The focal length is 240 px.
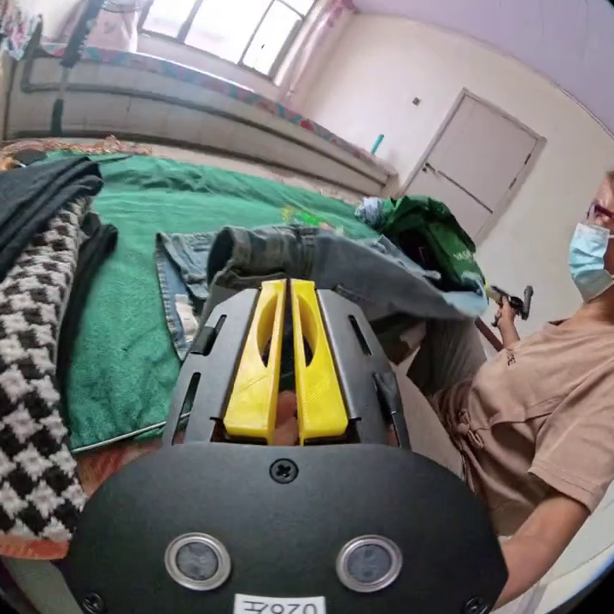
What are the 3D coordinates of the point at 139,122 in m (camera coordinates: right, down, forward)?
(-1.209, -1.324, 1.150)

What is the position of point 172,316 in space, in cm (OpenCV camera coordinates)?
(-24.4, 2.0, 39.9)

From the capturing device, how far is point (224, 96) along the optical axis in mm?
1376

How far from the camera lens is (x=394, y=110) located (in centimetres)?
334.4

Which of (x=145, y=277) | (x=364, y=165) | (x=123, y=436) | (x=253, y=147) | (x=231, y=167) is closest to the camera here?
(x=123, y=436)

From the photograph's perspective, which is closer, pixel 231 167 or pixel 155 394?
pixel 155 394

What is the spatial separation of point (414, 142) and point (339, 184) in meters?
1.841

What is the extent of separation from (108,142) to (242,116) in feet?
4.426

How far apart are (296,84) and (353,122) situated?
1.605 metres

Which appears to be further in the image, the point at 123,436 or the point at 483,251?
the point at 483,251

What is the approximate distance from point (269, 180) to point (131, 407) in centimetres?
125.5

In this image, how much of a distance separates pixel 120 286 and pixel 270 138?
224.4 centimetres

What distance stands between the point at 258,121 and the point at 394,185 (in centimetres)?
285.0

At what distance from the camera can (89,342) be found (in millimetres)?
286

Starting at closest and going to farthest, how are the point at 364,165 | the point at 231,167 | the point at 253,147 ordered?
1. the point at 231,167
2. the point at 253,147
3. the point at 364,165

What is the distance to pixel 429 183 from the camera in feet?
11.329

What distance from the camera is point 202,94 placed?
4.165ft

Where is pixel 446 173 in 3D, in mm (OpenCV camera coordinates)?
(2365, -2157, 3262)

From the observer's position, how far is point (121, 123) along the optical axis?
1063mm

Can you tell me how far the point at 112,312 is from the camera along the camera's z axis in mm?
342

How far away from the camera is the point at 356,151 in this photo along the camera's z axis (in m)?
2.798

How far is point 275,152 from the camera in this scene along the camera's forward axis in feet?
7.005

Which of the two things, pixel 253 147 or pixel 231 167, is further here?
pixel 253 147
